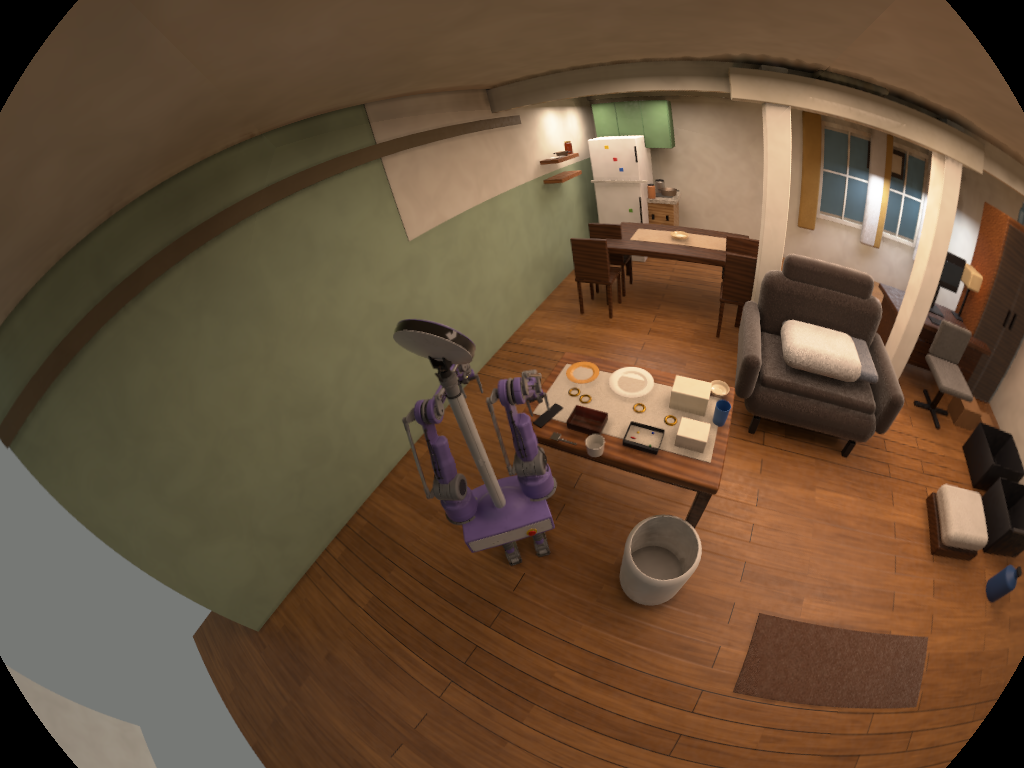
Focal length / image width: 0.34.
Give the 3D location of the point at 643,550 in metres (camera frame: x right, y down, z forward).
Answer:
(0.818, 1.036, 1.900)

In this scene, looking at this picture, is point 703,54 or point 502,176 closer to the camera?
point 703,54

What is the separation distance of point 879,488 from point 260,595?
4805mm

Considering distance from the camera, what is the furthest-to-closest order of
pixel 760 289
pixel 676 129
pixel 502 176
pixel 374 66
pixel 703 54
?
pixel 676 129 > pixel 502 176 > pixel 760 289 > pixel 703 54 > pixel 374 66

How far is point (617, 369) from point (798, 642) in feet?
6.822

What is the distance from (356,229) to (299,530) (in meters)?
2.201

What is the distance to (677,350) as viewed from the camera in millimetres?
3215

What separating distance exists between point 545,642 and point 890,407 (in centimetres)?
277.5

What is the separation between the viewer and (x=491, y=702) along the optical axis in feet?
4.496

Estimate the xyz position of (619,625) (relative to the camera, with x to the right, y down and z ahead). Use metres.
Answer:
(0.612, 1.375, 1.594)

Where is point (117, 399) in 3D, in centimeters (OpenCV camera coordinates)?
(-201.9, 7.9, 95.3)

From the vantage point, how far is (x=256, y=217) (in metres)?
1.454

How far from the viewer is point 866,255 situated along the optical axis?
328.0cm

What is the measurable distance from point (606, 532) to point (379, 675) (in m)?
1.761

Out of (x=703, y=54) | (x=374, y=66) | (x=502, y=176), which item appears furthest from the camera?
(x=502, y=176)

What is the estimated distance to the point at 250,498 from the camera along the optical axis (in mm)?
1748

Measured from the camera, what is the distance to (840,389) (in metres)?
1.736

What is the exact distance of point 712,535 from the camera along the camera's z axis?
1.840 metres

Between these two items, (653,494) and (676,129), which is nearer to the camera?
(653,494)

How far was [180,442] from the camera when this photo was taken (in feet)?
4.312

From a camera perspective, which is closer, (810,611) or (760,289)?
(810,611)

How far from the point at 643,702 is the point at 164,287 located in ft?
10.839

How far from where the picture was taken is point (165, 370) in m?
1.197
